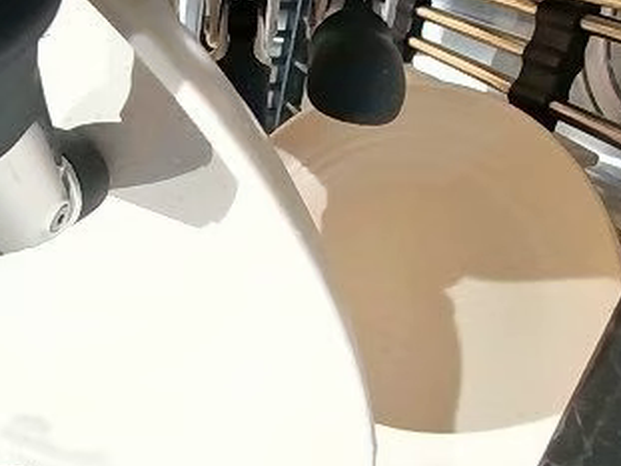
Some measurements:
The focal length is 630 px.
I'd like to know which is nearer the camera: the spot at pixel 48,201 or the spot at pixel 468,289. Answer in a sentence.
Depth-wise, of the spot at pixel 48,201 and the spot at pixel 468,289, the nearer is the spot at pixel 48,201.

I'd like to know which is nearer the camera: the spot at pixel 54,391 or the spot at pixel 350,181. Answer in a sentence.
Depth-wise, of the spot at pixel 54,391 and the spot at pixel 350,181, the nearer is the spot at pixel 54,391.

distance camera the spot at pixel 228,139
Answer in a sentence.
Along the camera's viewing axis, the spot at pixel 228,139 is 8.0 cm out.

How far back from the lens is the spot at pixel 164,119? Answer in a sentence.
Relative to the camera, the spot at pixel 164,119 sits at a depth of 9.0 cm.

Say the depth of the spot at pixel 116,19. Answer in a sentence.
From the viewpoint of this photo, the spot at pixel 116,19 is 7.3 cm away.

